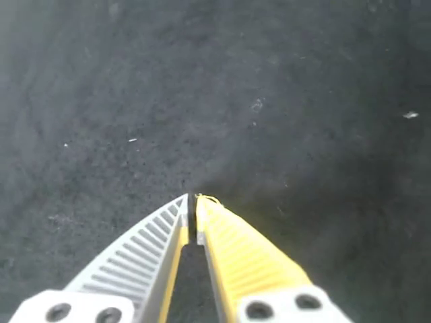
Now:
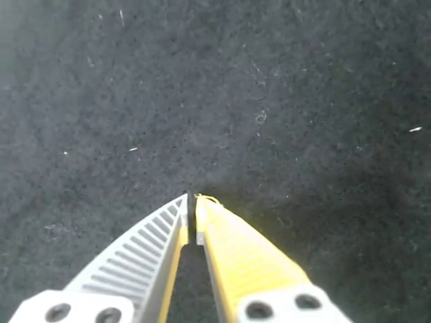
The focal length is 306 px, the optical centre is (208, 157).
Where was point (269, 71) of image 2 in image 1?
[266, 60]
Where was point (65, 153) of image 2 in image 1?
[65, 145]
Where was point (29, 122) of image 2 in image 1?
[29, 115]
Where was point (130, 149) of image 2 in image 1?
[129, 140]
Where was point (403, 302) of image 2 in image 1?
[400, 286]
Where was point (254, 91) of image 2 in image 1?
[252, 80]
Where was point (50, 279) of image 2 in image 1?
[56, 268]
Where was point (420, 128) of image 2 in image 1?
[416, 114]
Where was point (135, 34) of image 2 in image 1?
[131, 24]
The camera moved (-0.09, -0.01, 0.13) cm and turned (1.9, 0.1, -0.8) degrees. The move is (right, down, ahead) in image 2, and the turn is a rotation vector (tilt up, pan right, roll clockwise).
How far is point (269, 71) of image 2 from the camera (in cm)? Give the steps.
Match in image 1: (266, 60)
Lens distortion: small
With the camera's turn undone = (266, 60) rotated by (-1.9, -0.1, 0.8) degrees = (266, 72)
Shift in x = 266 - 269 = -3 px, too small to triangulate
Depth: about 12.5 cm
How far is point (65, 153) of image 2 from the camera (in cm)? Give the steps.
Match in image 1: (65, 145)
Lens distortion: small
With the camera's turn undone = (65, 145) rotated by (-1.9, -0.1, 0.8) degrees = (65, 153)
Shift in x = 65 - 65 = 0 px, too small to triangulate
Depth: about 12.7 cm
